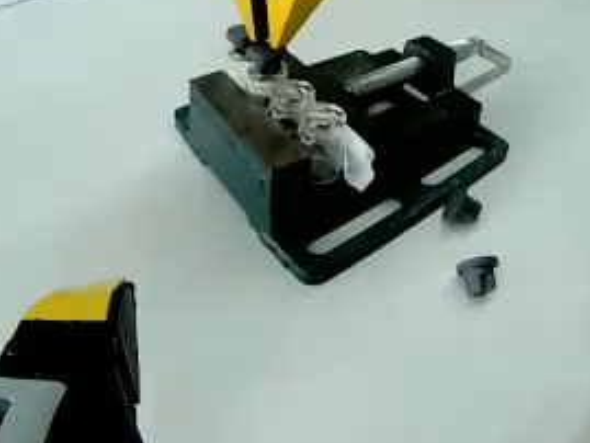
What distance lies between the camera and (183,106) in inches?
10.24

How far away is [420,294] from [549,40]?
1.056 ft

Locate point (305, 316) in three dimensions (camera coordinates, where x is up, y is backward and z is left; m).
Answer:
(-0.039, -0.184, -0.003)

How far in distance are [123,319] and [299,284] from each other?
100 millimetres

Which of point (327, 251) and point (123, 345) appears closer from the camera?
point (123, 345)

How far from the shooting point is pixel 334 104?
21.0 cm

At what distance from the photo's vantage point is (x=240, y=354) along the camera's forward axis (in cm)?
17.2

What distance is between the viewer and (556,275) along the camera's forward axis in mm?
194

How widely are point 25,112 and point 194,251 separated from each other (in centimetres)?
16.1

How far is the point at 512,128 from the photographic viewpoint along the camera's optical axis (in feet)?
0.885

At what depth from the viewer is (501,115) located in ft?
0.917

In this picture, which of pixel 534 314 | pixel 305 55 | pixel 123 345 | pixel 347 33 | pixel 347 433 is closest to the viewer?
pixel 123 345

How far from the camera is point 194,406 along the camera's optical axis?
0.515 feet

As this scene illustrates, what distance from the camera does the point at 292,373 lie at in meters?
0.167

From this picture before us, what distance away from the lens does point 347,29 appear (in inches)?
13.91

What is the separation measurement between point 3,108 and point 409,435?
0.294m

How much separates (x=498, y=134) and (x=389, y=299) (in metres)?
0.144

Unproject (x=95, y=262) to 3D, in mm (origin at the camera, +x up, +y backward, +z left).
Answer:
(-23, -195, 89)

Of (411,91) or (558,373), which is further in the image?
(411,91)

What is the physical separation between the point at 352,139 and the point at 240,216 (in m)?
0.066

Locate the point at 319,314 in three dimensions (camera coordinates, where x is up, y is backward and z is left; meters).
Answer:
(-0.038, -0.185, -0.009)

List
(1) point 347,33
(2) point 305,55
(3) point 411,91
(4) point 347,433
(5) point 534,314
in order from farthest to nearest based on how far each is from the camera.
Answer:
(1) point 347,33
(2) point 305,55
(3) point 411,91
(5) point 534,314
(4) point 347,433

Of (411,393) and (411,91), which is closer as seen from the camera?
(411,393)
